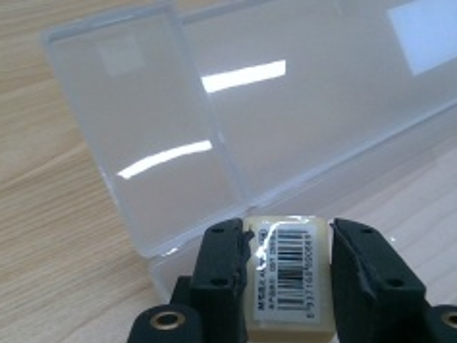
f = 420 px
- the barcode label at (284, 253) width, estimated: 0.015 m
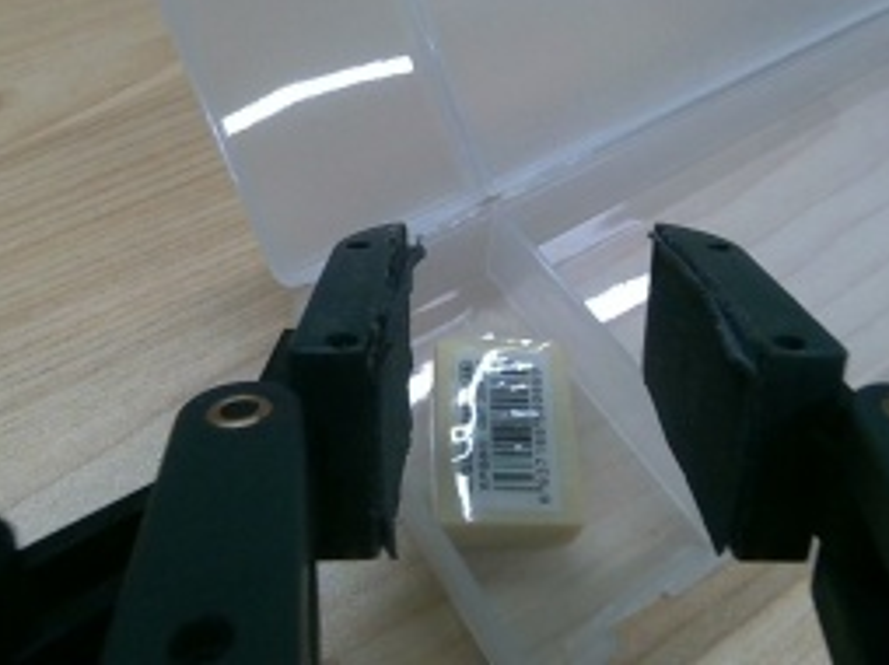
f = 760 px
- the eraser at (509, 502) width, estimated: 0.023 m
